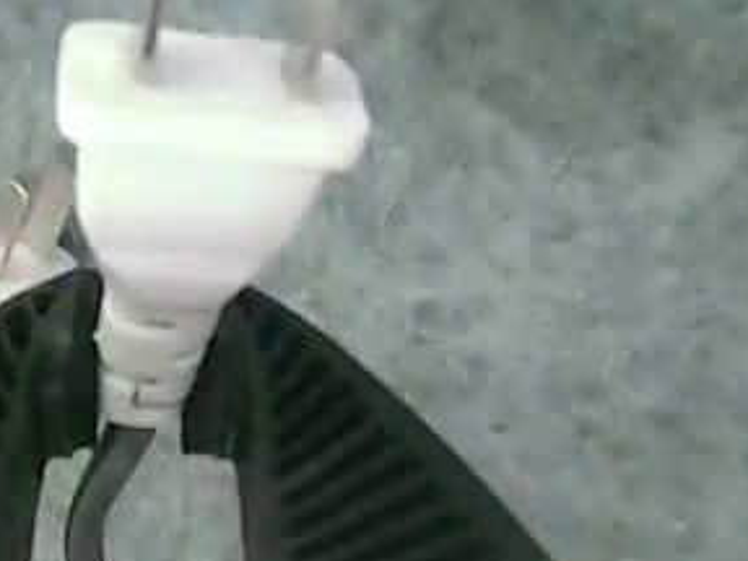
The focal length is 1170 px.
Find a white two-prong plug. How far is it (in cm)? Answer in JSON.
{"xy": [211, 136], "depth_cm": 8.5}
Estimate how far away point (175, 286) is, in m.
0.101
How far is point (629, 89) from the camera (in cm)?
18.7
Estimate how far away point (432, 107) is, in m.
0.188
